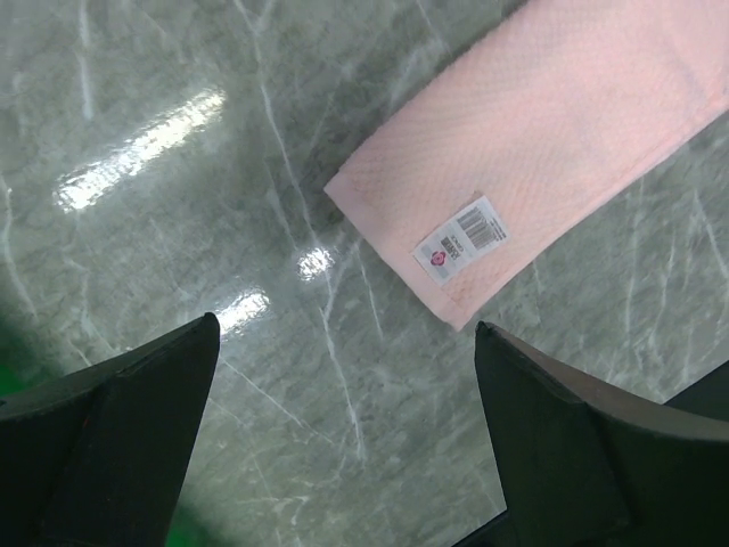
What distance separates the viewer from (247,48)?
0.203 meters

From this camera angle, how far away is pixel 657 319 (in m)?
0.310

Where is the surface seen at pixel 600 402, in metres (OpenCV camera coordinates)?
(0.044, 0.023, 0.081)

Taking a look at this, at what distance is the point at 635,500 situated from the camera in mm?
62

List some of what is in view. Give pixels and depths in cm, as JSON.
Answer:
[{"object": "small white tag", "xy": [461, 236], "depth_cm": 25.2}]

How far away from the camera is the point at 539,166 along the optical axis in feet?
0.808

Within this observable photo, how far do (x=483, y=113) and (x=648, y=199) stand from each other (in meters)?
0.130

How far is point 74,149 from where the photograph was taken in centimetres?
20.0

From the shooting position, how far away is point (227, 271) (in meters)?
0.233

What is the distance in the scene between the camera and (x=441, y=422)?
29.7 cm

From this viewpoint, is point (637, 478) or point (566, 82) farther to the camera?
point (566, 82)

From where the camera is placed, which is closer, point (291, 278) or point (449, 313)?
point (291, 278)

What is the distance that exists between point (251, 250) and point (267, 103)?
0.240 ft

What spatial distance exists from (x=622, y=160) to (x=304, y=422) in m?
0.244

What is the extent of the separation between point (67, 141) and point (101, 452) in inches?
6.70

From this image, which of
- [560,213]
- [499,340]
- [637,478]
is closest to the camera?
[637,478]

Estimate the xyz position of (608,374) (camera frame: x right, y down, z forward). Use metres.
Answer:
(0.176, 0.070, 0.316)

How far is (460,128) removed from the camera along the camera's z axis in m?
0.231
